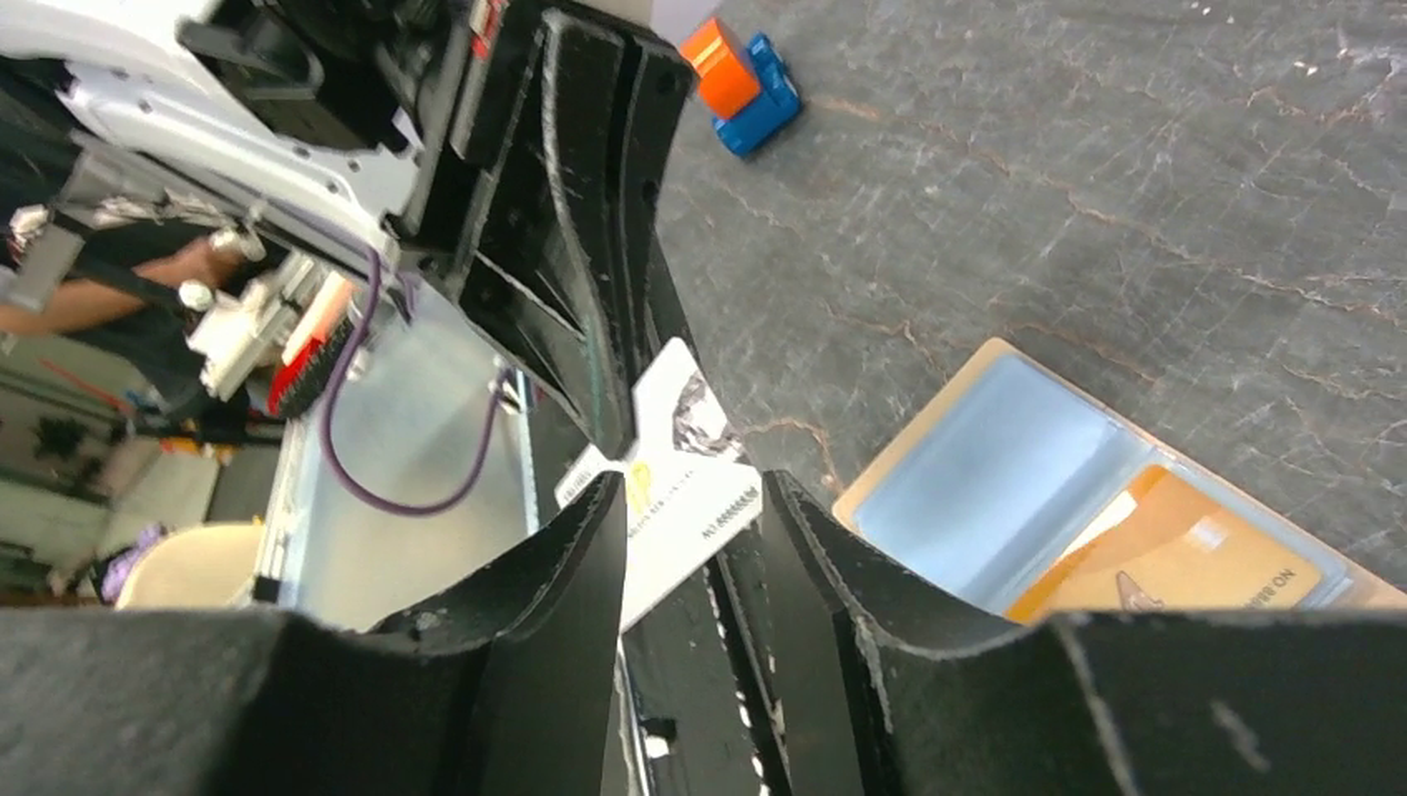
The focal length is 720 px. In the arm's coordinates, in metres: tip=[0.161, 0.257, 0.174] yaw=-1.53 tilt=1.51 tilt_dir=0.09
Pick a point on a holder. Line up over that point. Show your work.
Holder: at (996, 481)
Where the gripper would land: (993, 652)
Gap right in the image ≈ 0.018 m
Gap up in the image ≈ 0.058 m
Image right, in the arm's axes = (cos(yaw), sin(yaw)) = (cos(-1.53), sin(-1.53)) = (0.041, -0.999)
Image up, in the arm's axes = (-sin(yaw), cos(yaw)) = (0.999, 0.041)
Move = gap right × image right + gap up × image up = 0.018 × (0.041, -0.999) + 0.058 × (0.999, 0.041) = (0.059, -0.016) m
Goal = tip + move = (0.161, 0.257) + (0.059, -0.016) = (0.220, 0.241) m
Length of the move = √(0.059² + (-0.016)²) = 0.061 m
Already lined up (within 0.02 m)? 0.061 ≥ 0.02, so no
